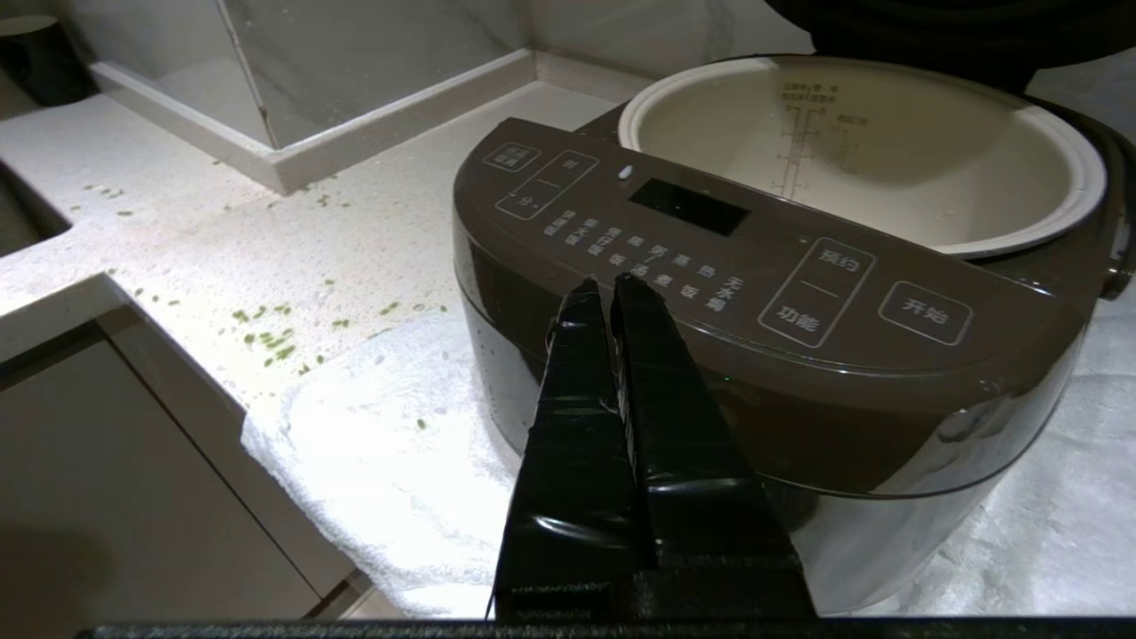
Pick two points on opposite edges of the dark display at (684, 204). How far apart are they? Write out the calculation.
Actual size ≈ 4.0 cm
Opposite edges: (639, 188), (739, 224)
Size in the image = √((739 - 639)² + (224 - 188)²) = 106 px
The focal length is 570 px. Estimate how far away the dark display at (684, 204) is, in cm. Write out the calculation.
Depth = focal length · actual size / size in the image = 570 · 4.0 / 106 = 21.5 cm
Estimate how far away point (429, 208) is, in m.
0.58
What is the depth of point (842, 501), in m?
0.17
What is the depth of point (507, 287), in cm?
20.6
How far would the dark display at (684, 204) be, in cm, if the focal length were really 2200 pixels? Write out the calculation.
Depth = focal length · actual size / size in the image = 2200 · 4.0 / 106 = 83.0 cm
